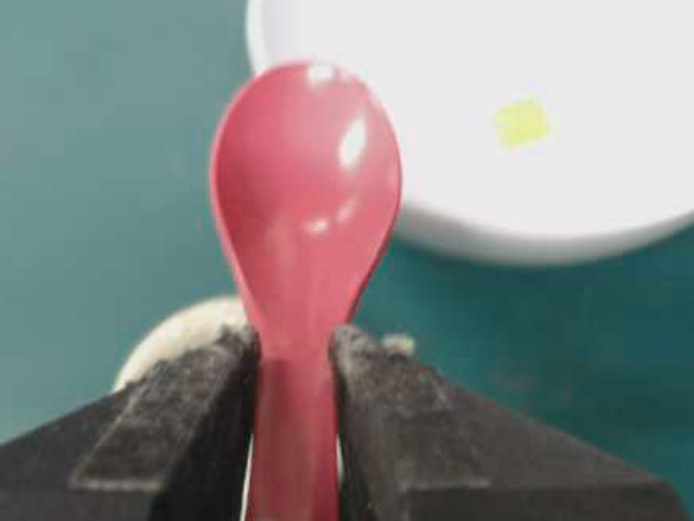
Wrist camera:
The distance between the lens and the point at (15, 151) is 13.4 inches.
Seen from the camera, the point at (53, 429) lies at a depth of 4.1 inches.
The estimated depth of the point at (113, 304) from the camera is 12.0 inches.
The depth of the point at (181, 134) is 13.6 inches.
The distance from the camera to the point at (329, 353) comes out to 5.9 inches.
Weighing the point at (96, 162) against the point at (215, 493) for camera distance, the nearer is the point at (215, 493).
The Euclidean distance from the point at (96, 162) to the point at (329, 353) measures 8.2 inches.
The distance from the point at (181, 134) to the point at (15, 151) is 2.2 inches.
